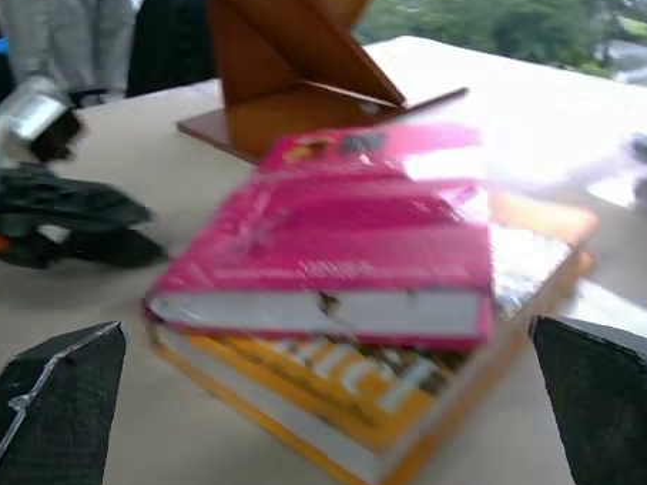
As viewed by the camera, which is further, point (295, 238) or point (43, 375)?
point (295, 238)

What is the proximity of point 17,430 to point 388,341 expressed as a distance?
0.195 m

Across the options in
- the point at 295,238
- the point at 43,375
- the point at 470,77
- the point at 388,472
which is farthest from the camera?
the point at 470,77

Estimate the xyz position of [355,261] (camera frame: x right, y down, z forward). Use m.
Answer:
(0.014, 0.009, 0.253)

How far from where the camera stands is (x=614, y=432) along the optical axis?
0.256 feet

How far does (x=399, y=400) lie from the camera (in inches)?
8.58

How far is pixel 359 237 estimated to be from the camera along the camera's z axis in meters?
0.271

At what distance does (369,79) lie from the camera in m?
0.573

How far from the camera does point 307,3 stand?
1.589 ft

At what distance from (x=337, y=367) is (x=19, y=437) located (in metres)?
0.182

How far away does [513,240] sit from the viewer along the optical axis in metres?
0.306

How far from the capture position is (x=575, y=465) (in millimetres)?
87

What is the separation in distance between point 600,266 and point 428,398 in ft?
0.551

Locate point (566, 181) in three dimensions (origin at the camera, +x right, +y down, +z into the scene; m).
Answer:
(0.175, -0.043, 0.425)

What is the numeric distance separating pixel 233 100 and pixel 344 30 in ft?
0.617

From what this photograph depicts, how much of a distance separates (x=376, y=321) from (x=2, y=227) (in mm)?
232

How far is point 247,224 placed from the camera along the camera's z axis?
0.983 ft

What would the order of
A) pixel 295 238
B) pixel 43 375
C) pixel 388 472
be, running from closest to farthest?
pixel 43 375 → pixel 388 472 → pixel 295 238

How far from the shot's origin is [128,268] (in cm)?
35.6

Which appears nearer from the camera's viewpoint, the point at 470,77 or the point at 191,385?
the point at 191,385

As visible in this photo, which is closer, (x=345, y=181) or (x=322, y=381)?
(x=322, y=381)

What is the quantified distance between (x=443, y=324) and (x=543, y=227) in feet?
0.388

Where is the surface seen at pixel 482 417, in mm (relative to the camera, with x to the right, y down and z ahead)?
(67, 74, 239)
